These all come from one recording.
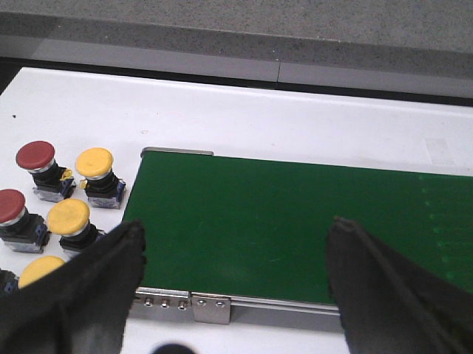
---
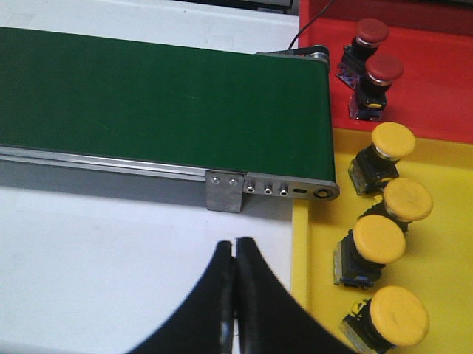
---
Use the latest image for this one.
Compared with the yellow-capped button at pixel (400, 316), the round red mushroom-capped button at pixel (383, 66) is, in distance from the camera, farther.
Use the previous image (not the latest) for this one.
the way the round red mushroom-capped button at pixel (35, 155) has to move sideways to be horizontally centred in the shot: right.
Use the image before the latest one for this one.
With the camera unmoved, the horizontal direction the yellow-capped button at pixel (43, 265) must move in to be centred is right.
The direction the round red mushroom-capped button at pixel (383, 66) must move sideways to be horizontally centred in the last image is left.
